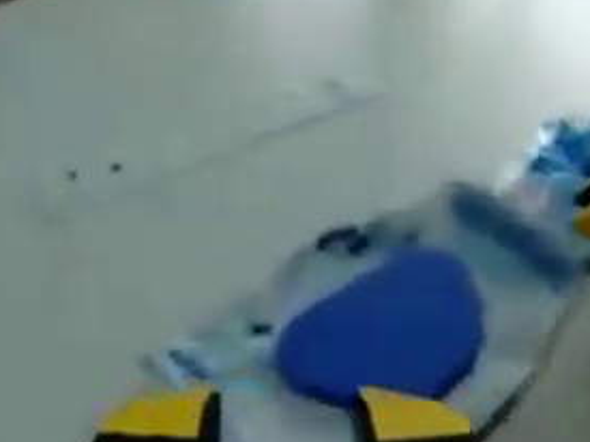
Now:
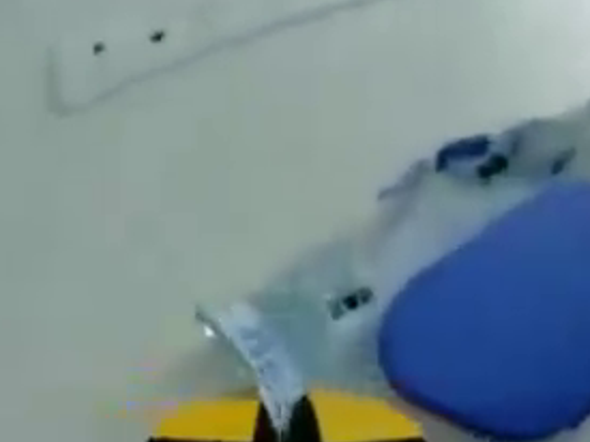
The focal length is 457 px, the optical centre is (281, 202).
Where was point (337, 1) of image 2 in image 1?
[252, 132]
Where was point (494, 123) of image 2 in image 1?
[362, 214]
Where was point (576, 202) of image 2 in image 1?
[425, 260]
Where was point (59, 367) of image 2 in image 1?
[61, 394]
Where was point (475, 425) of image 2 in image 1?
[352, 406]
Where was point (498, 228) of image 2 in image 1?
[363, 282]
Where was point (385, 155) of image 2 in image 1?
[284, 243]
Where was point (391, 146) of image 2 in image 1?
[289, 237]
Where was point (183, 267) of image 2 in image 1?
[148, 323]
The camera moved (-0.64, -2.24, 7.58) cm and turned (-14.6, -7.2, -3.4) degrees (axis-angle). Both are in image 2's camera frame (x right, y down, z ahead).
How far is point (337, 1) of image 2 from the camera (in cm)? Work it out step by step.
In image 1: (252, 132)
Lens distortion: too large to triangulate
Depth by eye ≈ 23.1 cm
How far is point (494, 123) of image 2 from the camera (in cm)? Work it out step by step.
In image 1: (362, 214)
Lens distortion: too large to triangulate
Depth by eye ≈ 18.1 cm
